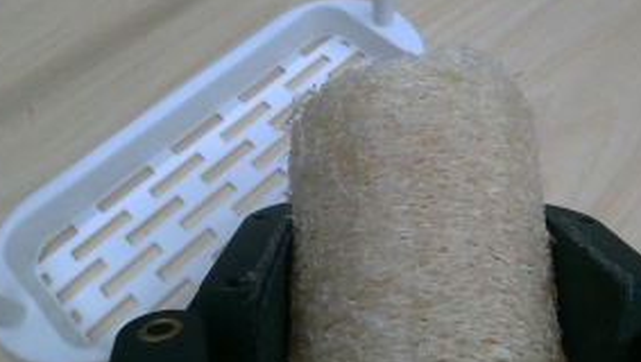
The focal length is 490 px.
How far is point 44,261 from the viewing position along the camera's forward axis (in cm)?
17.1

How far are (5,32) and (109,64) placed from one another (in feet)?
0.18

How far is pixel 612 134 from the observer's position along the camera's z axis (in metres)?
0.17

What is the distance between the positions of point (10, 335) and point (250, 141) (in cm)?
9.4

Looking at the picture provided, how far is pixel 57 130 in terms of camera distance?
7.92 inches

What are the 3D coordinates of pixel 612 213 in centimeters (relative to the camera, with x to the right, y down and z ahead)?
(9.9, 1.1, 15.5)

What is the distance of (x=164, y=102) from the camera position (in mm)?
182

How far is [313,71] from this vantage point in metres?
0.20

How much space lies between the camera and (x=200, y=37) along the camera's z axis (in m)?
0.22

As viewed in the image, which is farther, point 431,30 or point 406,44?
point 431,30

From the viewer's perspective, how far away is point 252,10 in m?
0.22

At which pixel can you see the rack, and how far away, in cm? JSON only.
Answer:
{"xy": [137, 229], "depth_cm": 17.3}

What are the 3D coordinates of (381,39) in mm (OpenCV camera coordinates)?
(23, -53, 186)

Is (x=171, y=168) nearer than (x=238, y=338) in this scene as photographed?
No

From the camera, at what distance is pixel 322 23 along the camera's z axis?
7.99 inches

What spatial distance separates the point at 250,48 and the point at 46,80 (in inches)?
3.48

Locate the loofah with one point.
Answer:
(420, 268)

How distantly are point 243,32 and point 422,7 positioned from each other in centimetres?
7.7

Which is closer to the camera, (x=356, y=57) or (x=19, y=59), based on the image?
(x=356, y=57)
